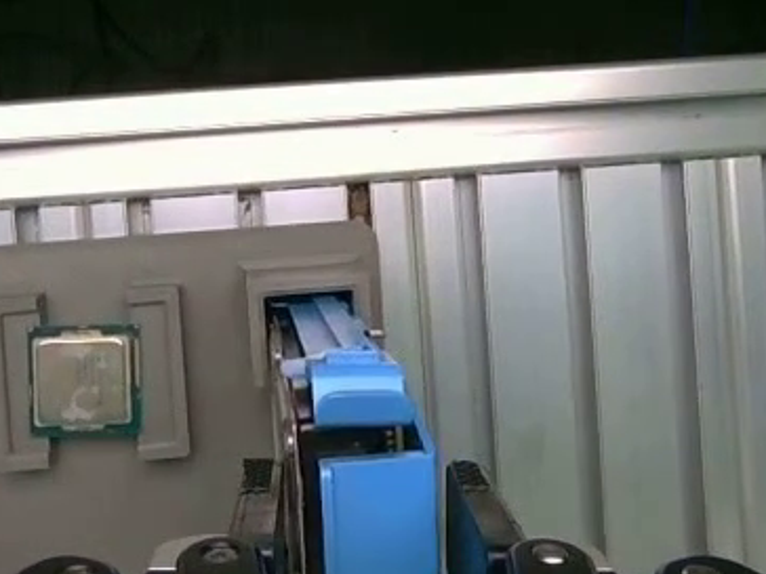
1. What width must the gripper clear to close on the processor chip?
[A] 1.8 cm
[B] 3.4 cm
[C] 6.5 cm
[B] 3.4 cm
